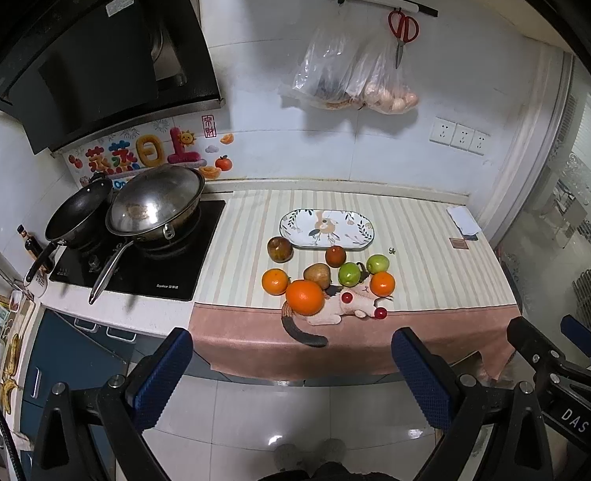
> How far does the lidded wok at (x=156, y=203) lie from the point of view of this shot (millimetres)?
545 mm.
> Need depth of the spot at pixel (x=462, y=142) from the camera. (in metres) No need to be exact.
0.60 m.
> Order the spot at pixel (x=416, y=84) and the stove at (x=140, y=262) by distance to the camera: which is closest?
The spot at pixel (x=416, y=84).
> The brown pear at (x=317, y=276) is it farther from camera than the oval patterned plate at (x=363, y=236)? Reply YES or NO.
NO.
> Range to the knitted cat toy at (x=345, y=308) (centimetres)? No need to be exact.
50 cm.
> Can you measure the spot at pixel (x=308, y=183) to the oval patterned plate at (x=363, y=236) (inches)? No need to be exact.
10 in.
